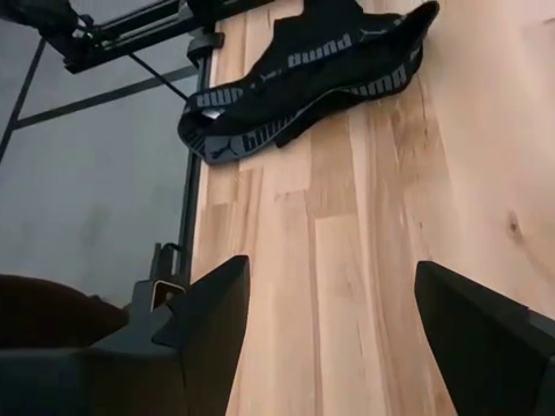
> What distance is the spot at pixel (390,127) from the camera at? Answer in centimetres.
roughly 37.9 cm
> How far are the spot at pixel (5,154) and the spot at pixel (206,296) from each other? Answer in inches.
roughly 102.3 in
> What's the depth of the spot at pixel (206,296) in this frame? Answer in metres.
roughly 0.079 m
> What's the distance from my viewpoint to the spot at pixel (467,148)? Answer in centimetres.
roughly 33.7 cm
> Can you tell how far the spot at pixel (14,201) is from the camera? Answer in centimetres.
roughly 196.3 cm
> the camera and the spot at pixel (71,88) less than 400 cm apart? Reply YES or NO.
YES
